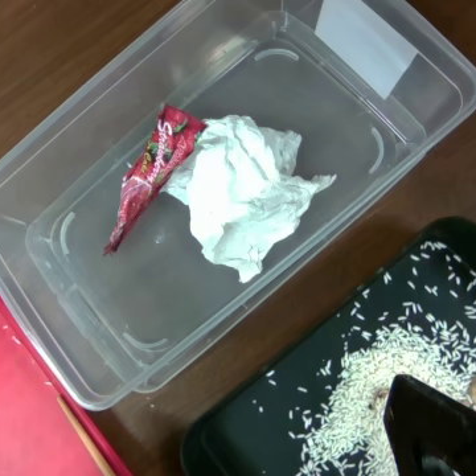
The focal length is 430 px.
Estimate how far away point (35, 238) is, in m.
0.393
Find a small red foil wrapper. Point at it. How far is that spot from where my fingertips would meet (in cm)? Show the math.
Where the fingertips would meet: at (179, 394), depth ~ 9.5 cm
Small red foil wrapper: at (171, 146), depth ~ 35.5 cm
Forward = object depth - fingertip depth = 35.5 - 9.5 = 26.0 cm
Right of the fingertips ~ -0.7 cm
Down from the fingertips ~ -11.0 cm
Straight-line distance = sqrt(forward**2 + right**2 + down**2) = sqrt(26.0**2 + (-0.7)**2 + (-11.0)**2) = 28.2 cm
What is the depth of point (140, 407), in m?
0.359
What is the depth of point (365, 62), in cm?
33.0
